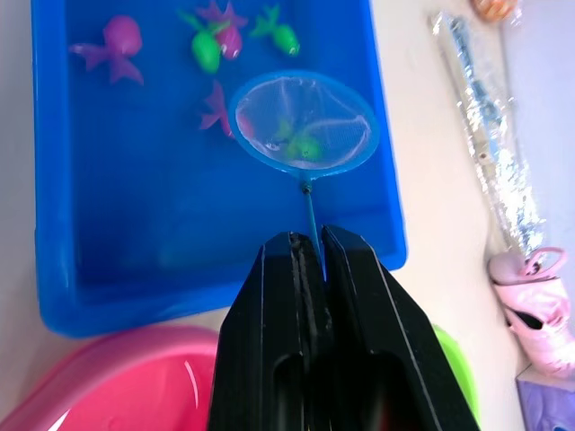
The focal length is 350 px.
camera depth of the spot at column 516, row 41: 53 cm
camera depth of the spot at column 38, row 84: 12 cm
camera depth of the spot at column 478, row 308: 41 cm
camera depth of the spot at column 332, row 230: 9 cm
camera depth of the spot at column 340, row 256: 7 cm
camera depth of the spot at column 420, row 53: 43 cm
